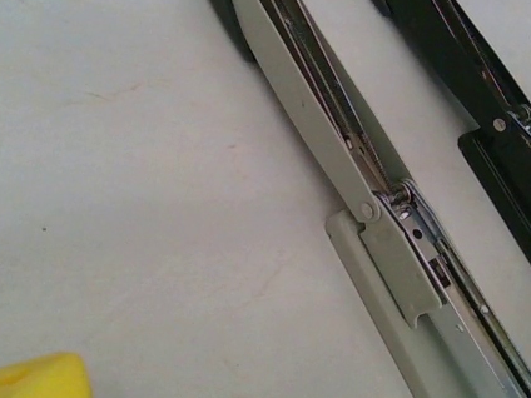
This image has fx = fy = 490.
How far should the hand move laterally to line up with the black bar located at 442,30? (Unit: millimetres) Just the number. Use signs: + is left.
-63

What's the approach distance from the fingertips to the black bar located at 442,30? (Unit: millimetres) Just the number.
176

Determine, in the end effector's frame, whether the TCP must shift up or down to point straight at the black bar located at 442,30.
up

